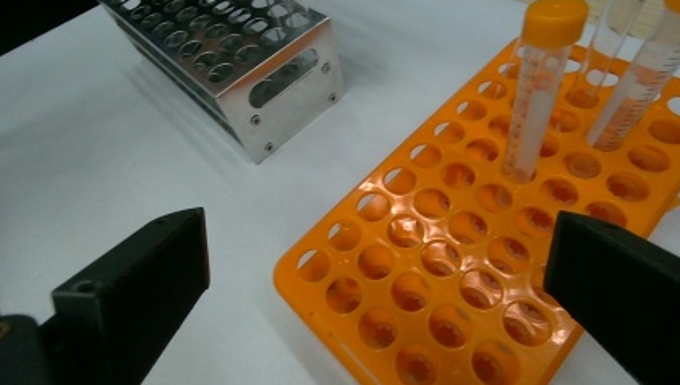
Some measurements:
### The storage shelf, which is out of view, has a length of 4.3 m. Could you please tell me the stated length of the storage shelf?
It is 4.3 m.

### How much farther off is the spot at pixel x=280, y=105 than the spot at pixel x=570, y=338? Tell me briefly.
Approximately 12.4 centimeters.

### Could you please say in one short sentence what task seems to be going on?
A gripper seems to be handling or sorting lab tubes in racks.

### the depth at the orange-capped tube at x=538, y=88? Answer in a sentence.
It's about 14.7 centimeters away.

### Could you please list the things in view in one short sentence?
There are two racks, several clear tubes, a pale tabletop and two black gripper fingers.

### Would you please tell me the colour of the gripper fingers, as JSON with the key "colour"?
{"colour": "black"}

